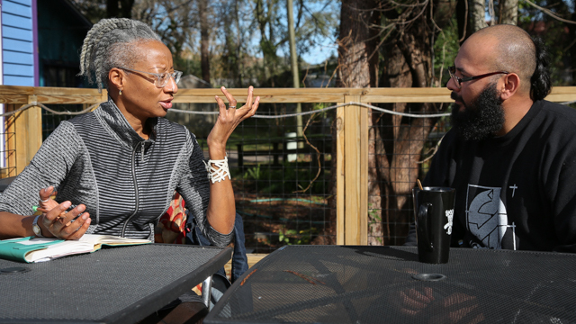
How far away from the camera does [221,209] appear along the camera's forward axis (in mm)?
2068

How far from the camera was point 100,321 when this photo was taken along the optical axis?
3.11 ft

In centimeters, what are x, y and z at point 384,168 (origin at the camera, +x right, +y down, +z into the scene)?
(104, 7, 519)

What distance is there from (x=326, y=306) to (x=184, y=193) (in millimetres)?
1274

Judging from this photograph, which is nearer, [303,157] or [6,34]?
[6,34]

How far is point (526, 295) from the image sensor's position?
116 cm

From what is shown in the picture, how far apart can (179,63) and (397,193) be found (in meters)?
20.6

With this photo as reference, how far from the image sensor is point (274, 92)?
371 cm

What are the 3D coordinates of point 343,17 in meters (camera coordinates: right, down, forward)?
(0.61, -1.59, 5.33)

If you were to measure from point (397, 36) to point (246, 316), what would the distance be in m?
4.94

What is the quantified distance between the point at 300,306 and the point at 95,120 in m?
1.45

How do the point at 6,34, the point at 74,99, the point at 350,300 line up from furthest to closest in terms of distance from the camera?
1. the point at 6,34
2. the point at 74,99
3. the point at 350,300

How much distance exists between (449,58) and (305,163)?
23.1 ft

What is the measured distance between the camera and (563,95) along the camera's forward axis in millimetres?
3469

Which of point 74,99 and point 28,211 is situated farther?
point 74,99

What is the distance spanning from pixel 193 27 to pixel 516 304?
22.2 metres

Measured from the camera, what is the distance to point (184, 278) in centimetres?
125

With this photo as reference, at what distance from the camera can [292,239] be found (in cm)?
625

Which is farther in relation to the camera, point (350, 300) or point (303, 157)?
point (303, 157)

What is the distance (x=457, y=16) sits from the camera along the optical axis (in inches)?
240

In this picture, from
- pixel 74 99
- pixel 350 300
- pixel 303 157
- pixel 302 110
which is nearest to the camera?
pixel 350 300

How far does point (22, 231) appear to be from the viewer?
176 centimetres

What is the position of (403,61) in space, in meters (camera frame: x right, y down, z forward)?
(1.35, -1.17, 5.64)
